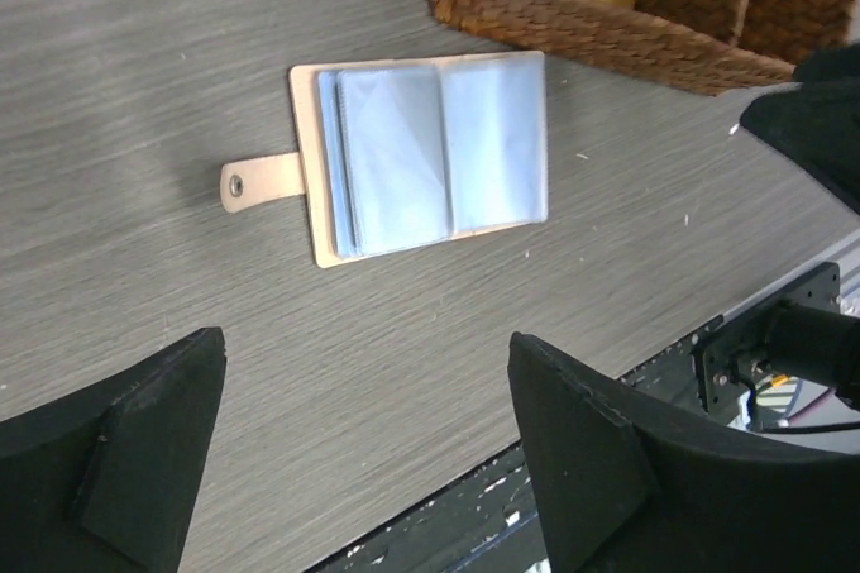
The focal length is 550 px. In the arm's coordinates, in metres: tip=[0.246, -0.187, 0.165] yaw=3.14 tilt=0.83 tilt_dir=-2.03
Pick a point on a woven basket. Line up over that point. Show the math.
Woven basket: pixel (502, 3)
Going straight down, the gripper lands at: (244, 268)
Offset right in the picture ~ 0.120 m
Offset up in the picture ~ 0.130 m
Picture right, in the arm's axes = (cos(yaw), sin(yaw)) = (cos(3.14), sin(3.14)) = (-1.000, 0.002)
Picture up, in the arm's axes = (-sin(yaw), cos(yaw)) = (-0.002, -1.000)
Move = offset right * picture right + offset up * picture up = 0.120 * (-1.000, 0.002) + 0.130 * (-0.002, -1.000) = (-0.120, -0.130) m
Target = tip + move = (0.246, -0.187) + (-0.120, -0.130) = (0.126, -0.317) m
Distance to move = sqrt((-0.120)**2 + (-0.130)**2) = 0.177 m
Already lined up (within 0.02 m)? 0.177 >= 0.02, so no
